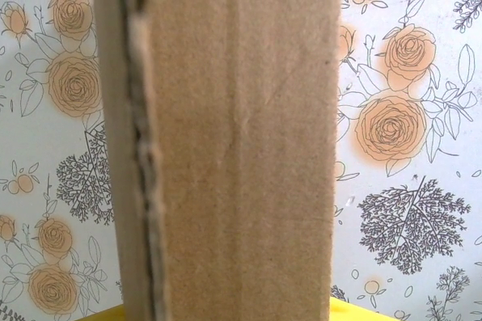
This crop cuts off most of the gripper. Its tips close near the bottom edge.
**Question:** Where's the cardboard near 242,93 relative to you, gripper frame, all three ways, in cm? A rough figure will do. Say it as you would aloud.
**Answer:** Right zero centimetres, up six centimetres, back one centimetre.

